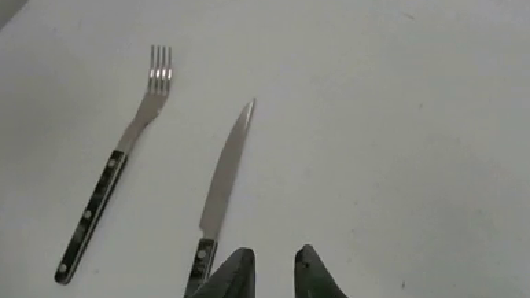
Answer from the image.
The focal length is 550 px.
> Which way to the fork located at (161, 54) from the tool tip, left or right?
left
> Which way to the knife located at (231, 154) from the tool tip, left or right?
left
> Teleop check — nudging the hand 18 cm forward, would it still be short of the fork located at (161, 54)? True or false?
True.
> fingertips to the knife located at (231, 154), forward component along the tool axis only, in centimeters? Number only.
21.0
